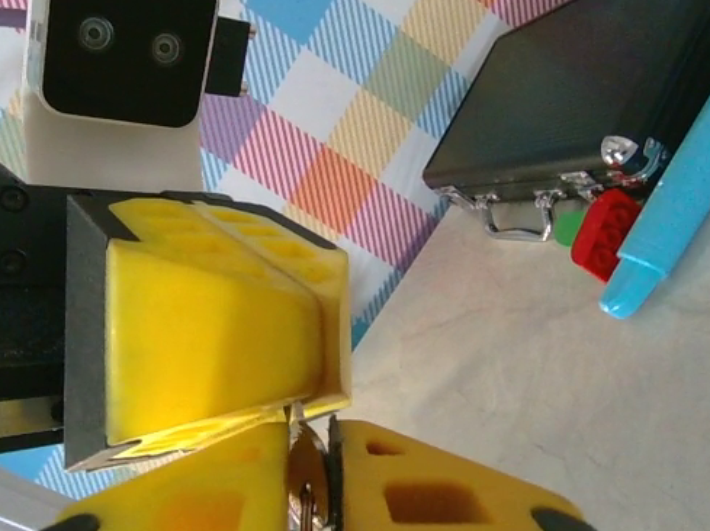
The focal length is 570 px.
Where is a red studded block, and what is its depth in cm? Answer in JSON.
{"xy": [601, 235], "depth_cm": 39.6}
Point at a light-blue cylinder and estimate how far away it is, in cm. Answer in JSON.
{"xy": [703, 148], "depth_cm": 34.9}
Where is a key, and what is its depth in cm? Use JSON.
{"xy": [305, 504], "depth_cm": 8.6}
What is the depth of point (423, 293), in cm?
64.1
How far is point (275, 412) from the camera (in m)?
0.089
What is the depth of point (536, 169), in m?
0.452
